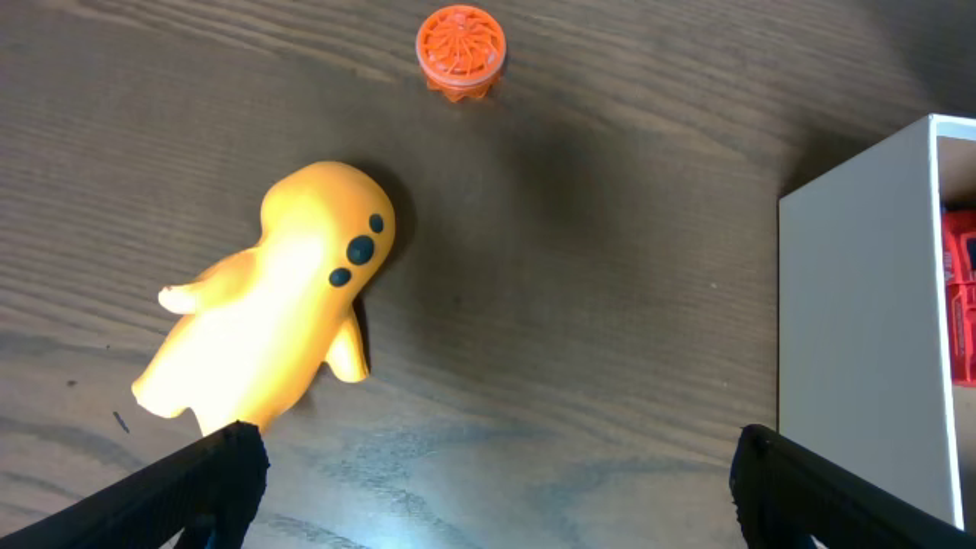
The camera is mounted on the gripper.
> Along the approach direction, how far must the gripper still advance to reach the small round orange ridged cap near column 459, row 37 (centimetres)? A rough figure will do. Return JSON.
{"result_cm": 24}
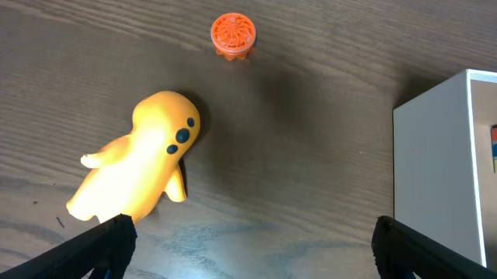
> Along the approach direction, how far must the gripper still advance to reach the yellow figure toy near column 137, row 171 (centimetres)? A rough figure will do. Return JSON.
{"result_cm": 11}
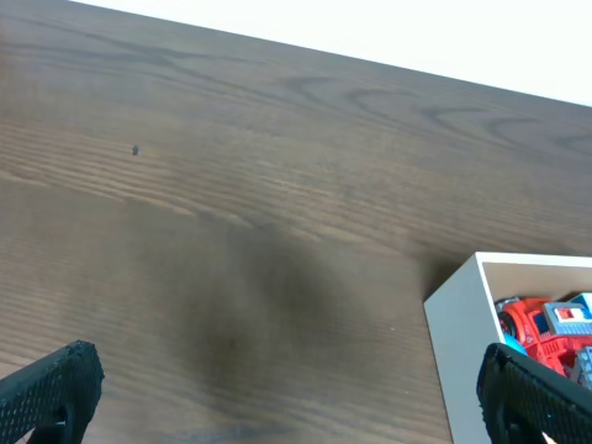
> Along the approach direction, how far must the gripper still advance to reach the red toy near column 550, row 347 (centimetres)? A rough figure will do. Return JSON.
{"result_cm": 17}
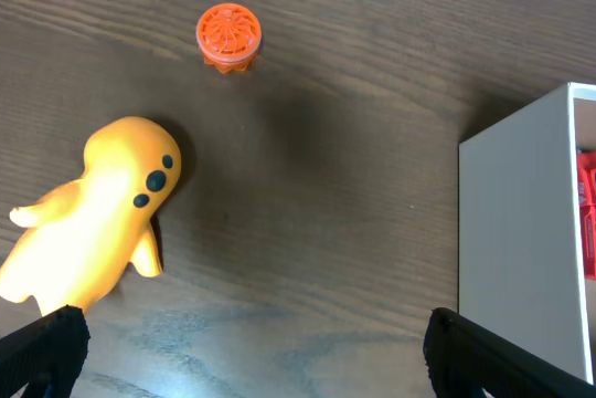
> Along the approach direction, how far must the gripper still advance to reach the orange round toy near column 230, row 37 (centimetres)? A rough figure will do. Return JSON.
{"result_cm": 24}
